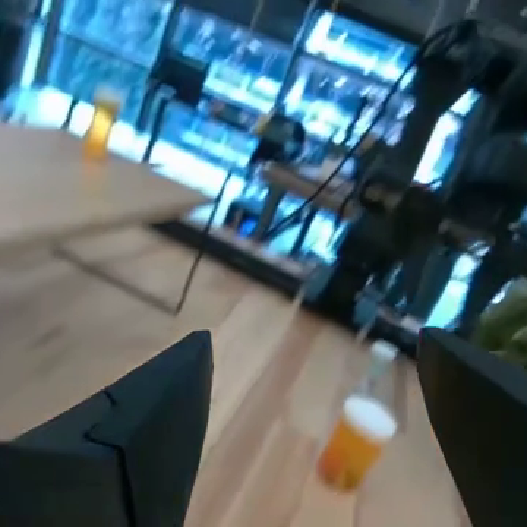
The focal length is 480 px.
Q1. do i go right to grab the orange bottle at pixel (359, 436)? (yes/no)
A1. Yes.

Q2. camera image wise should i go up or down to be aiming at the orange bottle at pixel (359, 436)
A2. Down.

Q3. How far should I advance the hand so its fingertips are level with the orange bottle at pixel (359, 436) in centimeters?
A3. 20.8 cm.

